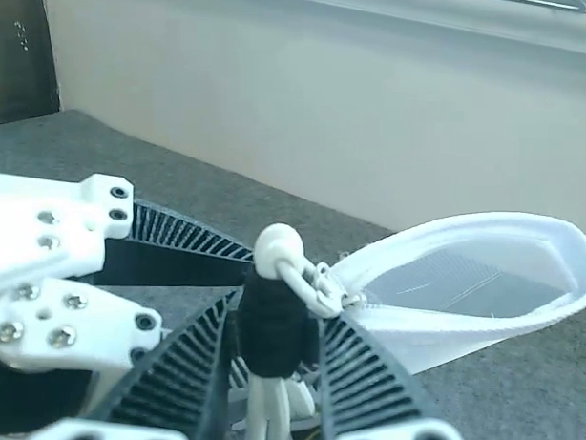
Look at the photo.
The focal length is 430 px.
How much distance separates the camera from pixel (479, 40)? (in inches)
16.1 inches
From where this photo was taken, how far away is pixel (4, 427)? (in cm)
11.1 centimetres
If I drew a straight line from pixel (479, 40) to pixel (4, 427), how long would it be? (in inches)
17.7 inches
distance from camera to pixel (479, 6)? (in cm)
37.5 centimetres
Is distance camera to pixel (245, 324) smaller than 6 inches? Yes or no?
Yes
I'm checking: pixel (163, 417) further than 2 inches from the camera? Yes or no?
Yes
